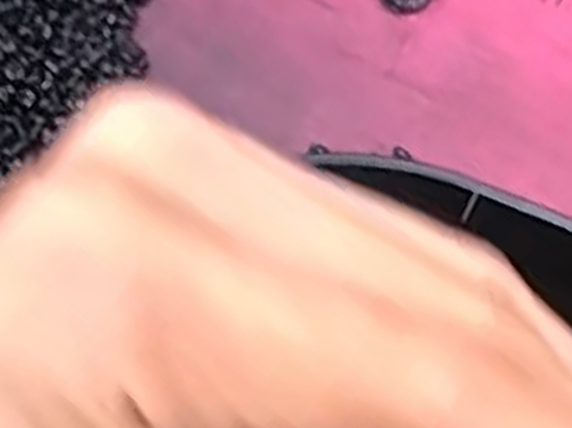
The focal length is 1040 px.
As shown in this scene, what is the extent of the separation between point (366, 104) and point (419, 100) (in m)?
0.013

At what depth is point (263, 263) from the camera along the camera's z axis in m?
0.116

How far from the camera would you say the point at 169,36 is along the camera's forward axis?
0.927ft

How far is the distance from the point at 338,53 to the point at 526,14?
49 millimetres

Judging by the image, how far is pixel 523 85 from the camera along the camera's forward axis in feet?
0.855

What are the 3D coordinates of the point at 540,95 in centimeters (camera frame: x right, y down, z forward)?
(6.4, -3.0, 25.9)

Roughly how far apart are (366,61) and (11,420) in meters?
0.172

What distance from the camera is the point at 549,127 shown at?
255 mm

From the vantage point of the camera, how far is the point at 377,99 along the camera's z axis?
0.266 meters

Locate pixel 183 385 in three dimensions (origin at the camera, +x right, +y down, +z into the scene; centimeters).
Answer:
(-1.1, 1.8, 11.2)

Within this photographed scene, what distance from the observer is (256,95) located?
27.4 cm

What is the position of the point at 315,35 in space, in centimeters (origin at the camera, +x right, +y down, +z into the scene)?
(0.8, -4.6, 27.5)

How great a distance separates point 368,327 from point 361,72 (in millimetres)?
162

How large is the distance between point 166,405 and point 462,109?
0.166m

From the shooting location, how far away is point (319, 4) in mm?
278

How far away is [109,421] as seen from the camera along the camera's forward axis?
0.374ft

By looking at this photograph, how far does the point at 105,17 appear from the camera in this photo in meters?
0.283
